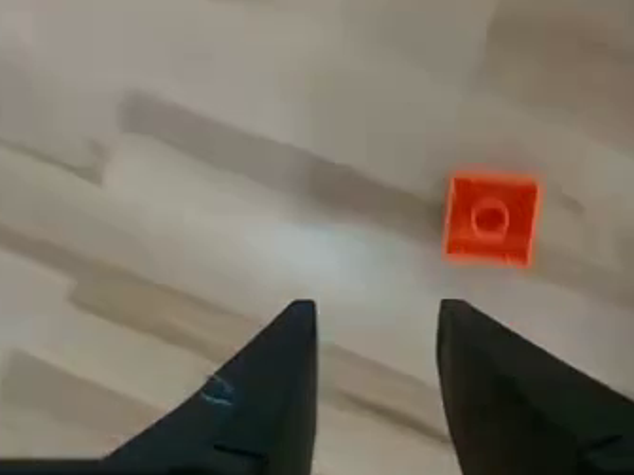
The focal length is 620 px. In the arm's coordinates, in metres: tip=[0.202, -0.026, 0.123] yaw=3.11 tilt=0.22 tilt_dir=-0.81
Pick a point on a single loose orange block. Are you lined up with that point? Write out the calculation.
Single loose orange block: at (491, 216)
Going straight down, the gripper lands at: (414, 202)
Error right in the picture ~ 0.028 m
Error up in the picture ~ -0.001 m
Picture right, in the arm's axes = (cos(yaw), sin(yaw)) = (cos(3.11), sin(3.11)) = (-1.000, 0.032)
Picture up, in the arm's axes = (-sin(yaw), cos(yaw)) = (-0.032, -1.000)
Move = error right * picture right + error up * picture up = 0.028 * (-1.000, 0.032) + (-0.001) * (-0.032, -1.000) = (-0.028, 0.002) m
Target = tip + move = (0.202, -0.026) + (-0.028, 0.002) = (0.174, -0.024) m
Distance to move = sqrt((-0.028)**2 + 0.002**2) = 0.028 m
Lined up (within 0.02 m)? 0.028 >= 0.02, so no
